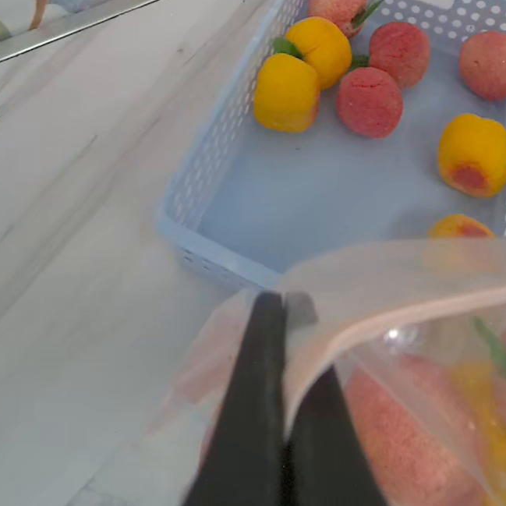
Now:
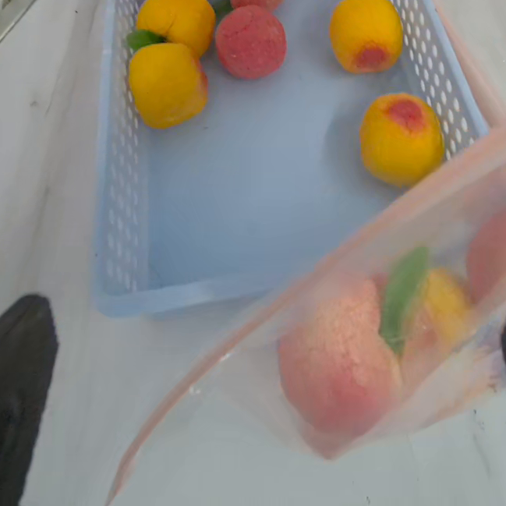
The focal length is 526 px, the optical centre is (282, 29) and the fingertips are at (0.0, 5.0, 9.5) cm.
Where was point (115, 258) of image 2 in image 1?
[182, 195]
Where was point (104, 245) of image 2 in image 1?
[181, 181]
